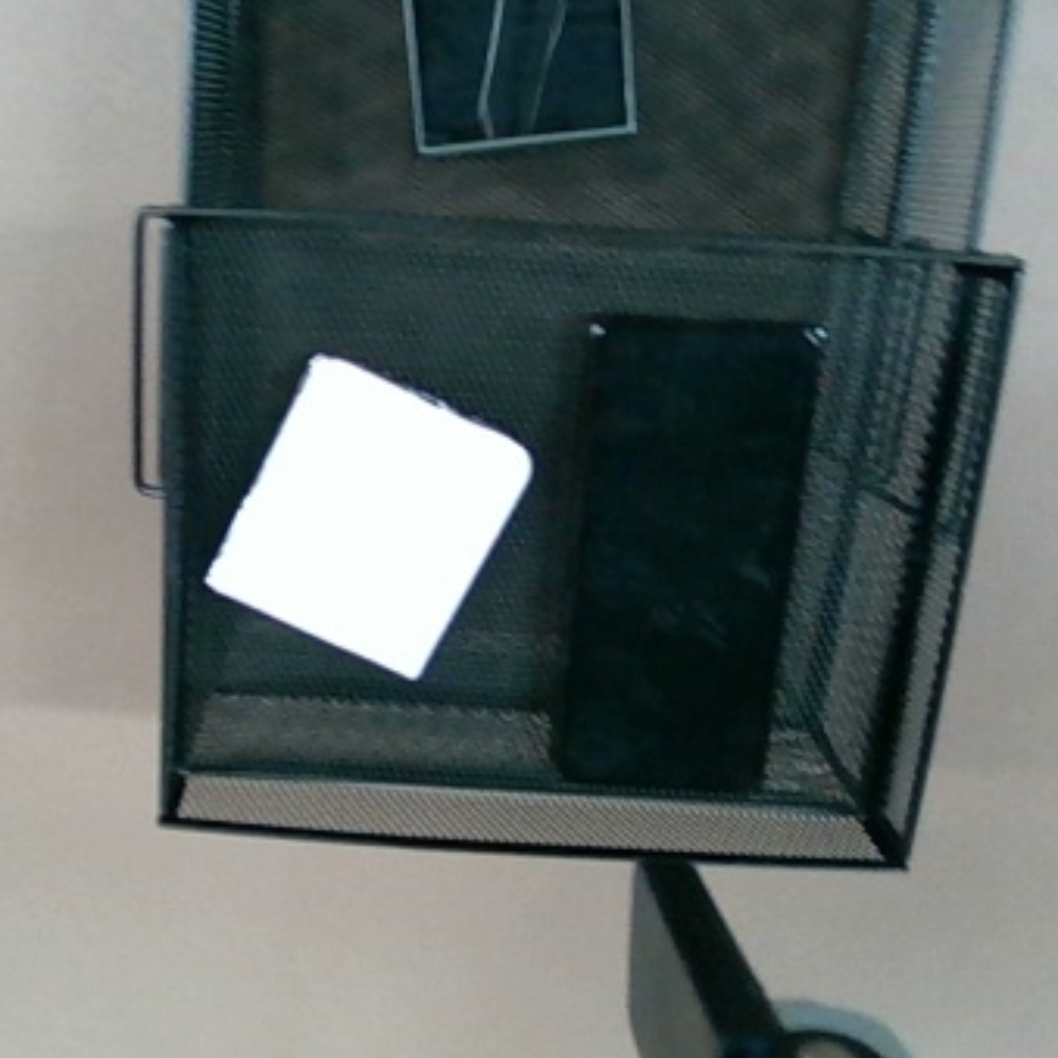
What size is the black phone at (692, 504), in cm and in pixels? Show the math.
True span ≈ 15.6 cm
Endpoints: (670, 789), (707, 322)
Apparent span = √((707 − 670)² + (789 − 322)²) = 468 px
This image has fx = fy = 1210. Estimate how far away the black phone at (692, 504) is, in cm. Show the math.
Distance from the camera = focal length × true span ÷ apparent span = 1210 × 15.6 ÷ 468 = 40.3 cm
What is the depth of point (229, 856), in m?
0.57
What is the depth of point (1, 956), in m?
0.59
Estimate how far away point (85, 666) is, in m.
0.55
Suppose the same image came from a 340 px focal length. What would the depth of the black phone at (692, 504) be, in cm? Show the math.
Distance from the camera = focal length × true span ÷ apparent span = 340 × 15.6 ÷ 468 = 11.3 cm
